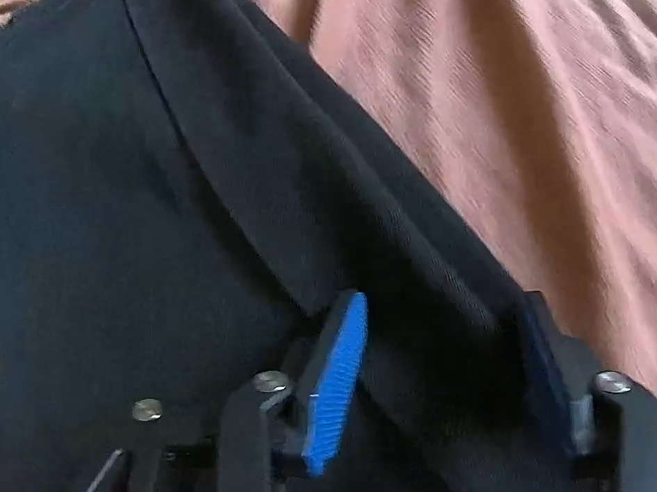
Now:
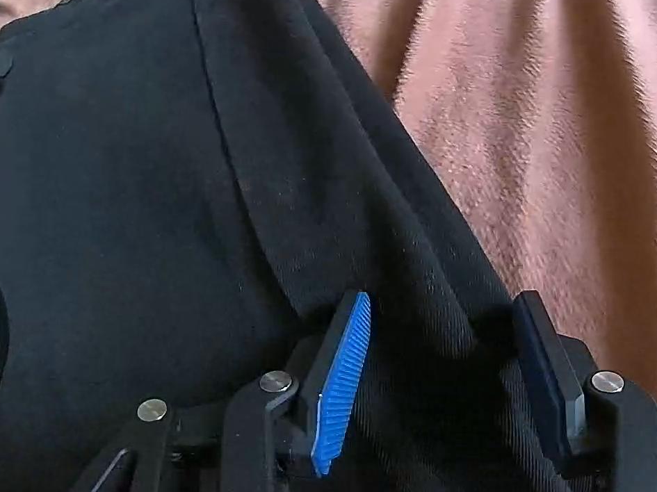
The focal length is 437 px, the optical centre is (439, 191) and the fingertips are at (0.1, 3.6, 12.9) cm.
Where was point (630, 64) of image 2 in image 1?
out of view
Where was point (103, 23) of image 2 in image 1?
[41, 40]
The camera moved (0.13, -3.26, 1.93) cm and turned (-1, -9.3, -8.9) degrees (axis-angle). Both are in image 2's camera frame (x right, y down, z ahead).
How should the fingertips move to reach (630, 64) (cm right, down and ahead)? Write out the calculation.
Same point in image 1: out of view, so can't triangulate
Depth ≈ 15.3 cm
Right of the camera ≈ 7.4 cm
Down from the camera ≈ -4.9 cm
Offset = (right, down, depth) − fingertips = (7.4, -4.9, 15.3) − (0.1, 3.6, 12.9) = (7.3, -8.5, 2.4) cm
Between the fingers? no
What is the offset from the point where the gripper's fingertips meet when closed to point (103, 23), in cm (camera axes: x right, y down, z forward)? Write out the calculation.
Same point in image 1: (41, 40)
Lens distortion: too large to triangulate
Depth ≈ 18.1 cm
Right of the camera ≈ -19.4 cm
Down from the camera ≈ -9.7 cm
Offset = (right, down, depth) − fingertips = (-19.4, -9.7, 18.1) − (0.1, 3.6, 12.9) = (-19.5, -13.3, 5.2) cm
Between the fingers? no
